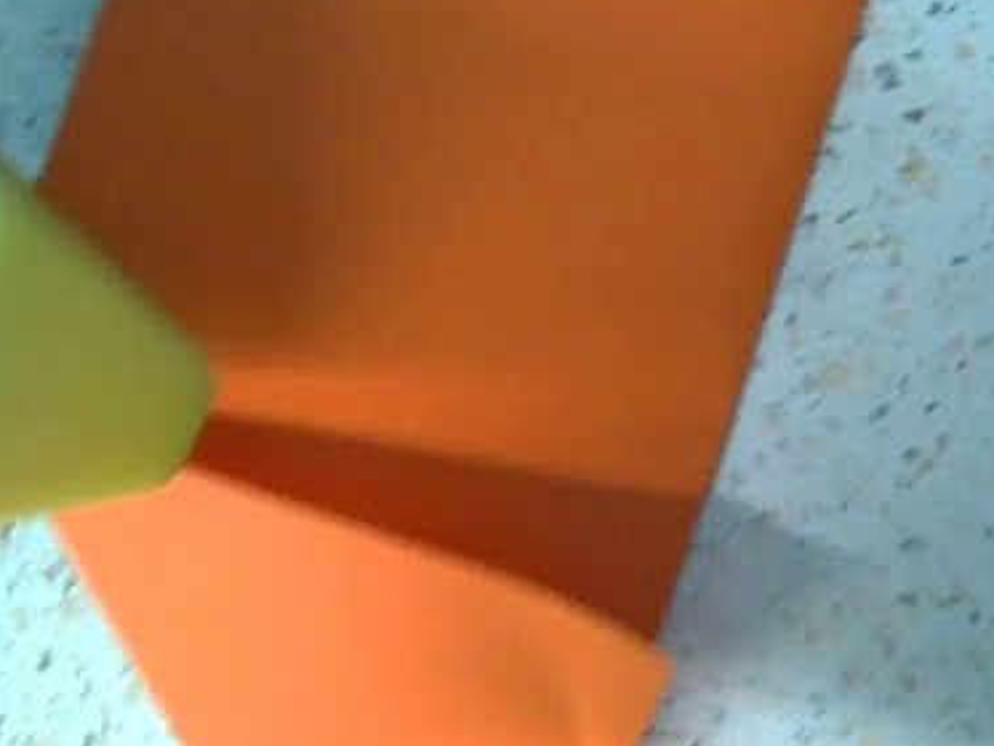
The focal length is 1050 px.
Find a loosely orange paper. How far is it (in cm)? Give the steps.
Location: (449, 121)
Edges: (91, 48), (770, 286)
Size in pixels = sqrt((770 - 91)^2 + (286 - 48)^2) = 720 px
Real size: about 10.0 cm
Depth = focal length * real size / size in pixels = 1050 * 10.0 / 720 = 14.6 cm
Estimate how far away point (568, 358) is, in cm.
15.4
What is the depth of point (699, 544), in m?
0.164
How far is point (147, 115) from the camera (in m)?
0.138
